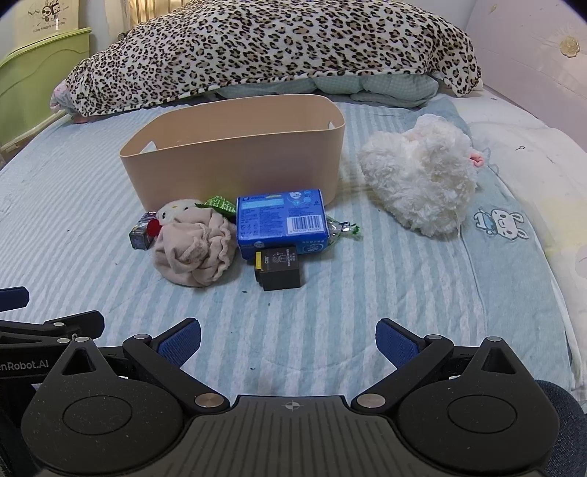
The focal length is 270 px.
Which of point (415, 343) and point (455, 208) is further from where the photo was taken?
point (455, 208)

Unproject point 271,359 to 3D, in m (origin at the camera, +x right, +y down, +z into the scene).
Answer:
(-0.020, 0.092, 0.234)

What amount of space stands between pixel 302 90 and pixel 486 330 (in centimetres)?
79.7

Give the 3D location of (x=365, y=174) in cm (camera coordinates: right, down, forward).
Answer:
(9.3, -10.7, 33.4)

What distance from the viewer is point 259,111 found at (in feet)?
1.395

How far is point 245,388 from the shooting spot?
0.706 ft

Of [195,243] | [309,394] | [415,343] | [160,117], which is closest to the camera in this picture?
[415,343]

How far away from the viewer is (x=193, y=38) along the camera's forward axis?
0.569 metres

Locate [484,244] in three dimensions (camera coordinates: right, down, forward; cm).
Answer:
(27.3, -1.8, 32.4)

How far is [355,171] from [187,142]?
1.000 feet

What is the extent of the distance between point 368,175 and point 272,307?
202 millimetres

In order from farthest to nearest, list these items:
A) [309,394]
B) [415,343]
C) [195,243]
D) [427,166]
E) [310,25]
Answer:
[310,25] → [427,166] → [195,243] → [309,394] → [415,343]

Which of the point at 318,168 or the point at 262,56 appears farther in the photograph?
the point at 262,56

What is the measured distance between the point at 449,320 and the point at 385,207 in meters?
0.177

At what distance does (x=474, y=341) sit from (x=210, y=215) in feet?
1.014

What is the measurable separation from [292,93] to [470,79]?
56.9cm

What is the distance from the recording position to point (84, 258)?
307mm

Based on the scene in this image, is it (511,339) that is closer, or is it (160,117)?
(511,339)

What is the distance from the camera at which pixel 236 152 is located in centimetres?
28.0

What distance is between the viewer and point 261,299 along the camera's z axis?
10.77 inches

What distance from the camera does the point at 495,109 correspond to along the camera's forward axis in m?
0.565

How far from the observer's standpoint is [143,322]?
25.2 cm

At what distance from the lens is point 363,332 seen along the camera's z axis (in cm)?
24.9
